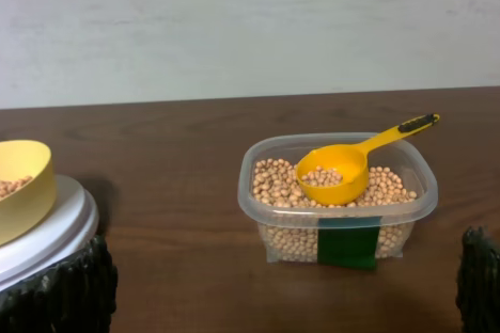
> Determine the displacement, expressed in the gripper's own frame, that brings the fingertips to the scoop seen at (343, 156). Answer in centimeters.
It's 5.5 cm right, 6.4 cm down and 20.8 cm forward.
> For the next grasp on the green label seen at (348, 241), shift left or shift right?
That's right.
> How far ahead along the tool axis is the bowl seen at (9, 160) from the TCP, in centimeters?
Around 22.3 cm forward.
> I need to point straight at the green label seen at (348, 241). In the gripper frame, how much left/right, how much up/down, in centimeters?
It's 5.3 cm right and 10.9 cm down.
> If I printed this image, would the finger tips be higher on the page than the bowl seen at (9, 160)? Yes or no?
No.
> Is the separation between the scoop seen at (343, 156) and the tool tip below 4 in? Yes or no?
No
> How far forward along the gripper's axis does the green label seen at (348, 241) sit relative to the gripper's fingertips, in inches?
Estimated 5.8 in.
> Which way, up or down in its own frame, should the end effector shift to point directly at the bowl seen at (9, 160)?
In gripper coordinates, the vertical direction toward the bowl seen at (9, 160) is down.
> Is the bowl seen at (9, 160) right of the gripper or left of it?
From what I can see, left.
